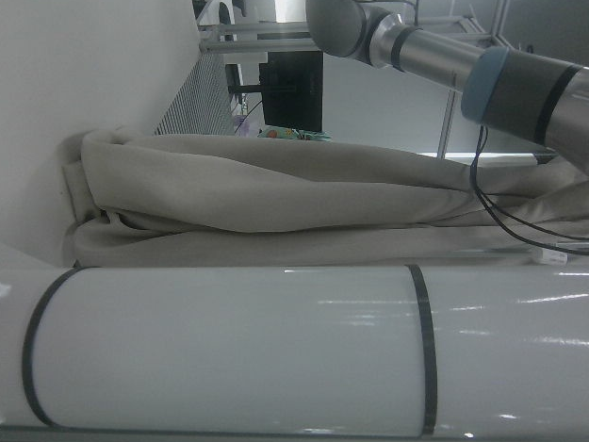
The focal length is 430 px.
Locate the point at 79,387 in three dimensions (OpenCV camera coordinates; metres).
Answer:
(-0.142, 0.110, 0.288)

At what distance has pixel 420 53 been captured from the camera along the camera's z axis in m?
0.855

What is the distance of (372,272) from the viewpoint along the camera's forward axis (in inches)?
12.52

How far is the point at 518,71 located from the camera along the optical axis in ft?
1.967

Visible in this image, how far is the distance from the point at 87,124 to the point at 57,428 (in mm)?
538

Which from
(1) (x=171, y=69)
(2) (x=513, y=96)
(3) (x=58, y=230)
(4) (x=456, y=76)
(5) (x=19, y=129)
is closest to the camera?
(5) (x=19, y=129)

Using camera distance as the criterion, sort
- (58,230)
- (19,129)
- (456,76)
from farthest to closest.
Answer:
1. (456,76)
2. (58,230)
3. (19,129)

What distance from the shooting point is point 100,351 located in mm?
288

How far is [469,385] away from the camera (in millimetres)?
271

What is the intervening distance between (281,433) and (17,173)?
0.474m

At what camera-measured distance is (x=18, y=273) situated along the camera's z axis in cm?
33.6

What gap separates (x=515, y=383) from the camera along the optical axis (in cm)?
26.8

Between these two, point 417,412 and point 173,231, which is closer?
point 417,412

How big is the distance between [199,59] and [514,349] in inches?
52.18

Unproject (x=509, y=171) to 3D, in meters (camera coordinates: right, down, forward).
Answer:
(0.359, -0.083, 0.724)

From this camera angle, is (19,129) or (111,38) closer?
(19,129)

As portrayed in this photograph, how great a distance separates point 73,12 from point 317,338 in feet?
2.221

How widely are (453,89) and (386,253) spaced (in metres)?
0.386

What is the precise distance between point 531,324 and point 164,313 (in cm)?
23.9

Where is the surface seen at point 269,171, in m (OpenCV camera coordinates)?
(-0.040, -0.078, 0.689)

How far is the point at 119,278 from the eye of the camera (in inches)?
12.85

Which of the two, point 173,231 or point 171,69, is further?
point 171,69

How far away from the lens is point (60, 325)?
294 millimetres
